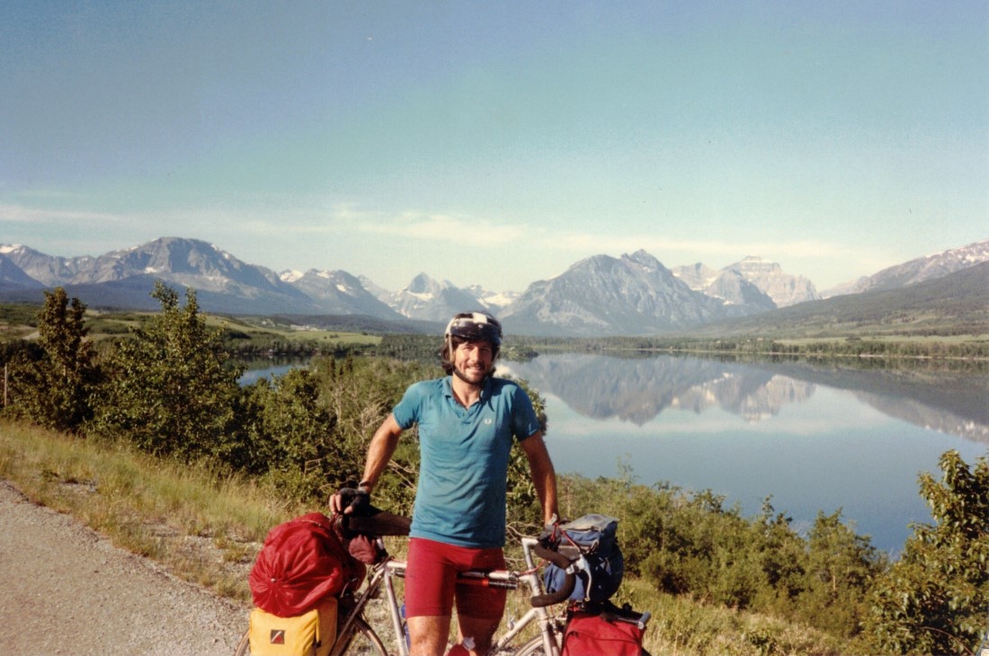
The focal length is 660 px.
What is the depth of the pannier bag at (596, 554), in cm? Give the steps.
Endpoints: (591, 513), (591, 601)
Physical span ~ 32.3 cm
Apparent span = 601 - 513 = 88 px
Depth = focal length * physical span / apparent span = 660 * 32.3 / 88 = 242.2 cm
